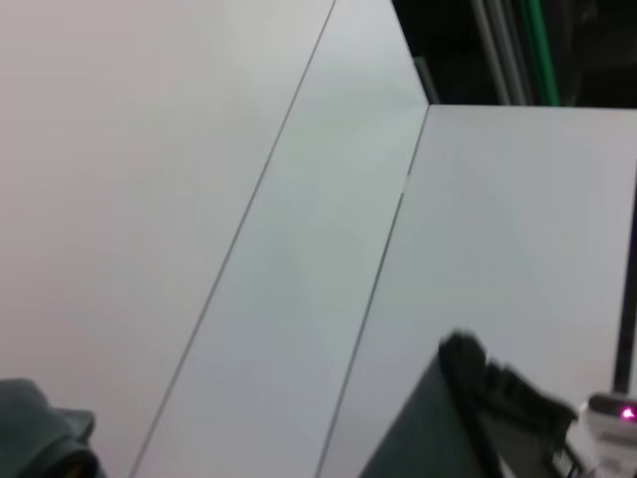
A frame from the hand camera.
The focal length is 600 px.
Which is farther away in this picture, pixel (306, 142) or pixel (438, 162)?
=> Pixel (438, 162).
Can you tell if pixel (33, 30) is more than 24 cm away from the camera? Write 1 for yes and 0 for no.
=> 1
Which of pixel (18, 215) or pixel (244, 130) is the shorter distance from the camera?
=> Pixel (18, 215).
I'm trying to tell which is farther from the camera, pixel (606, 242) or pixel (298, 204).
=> Pixel (606, 242).
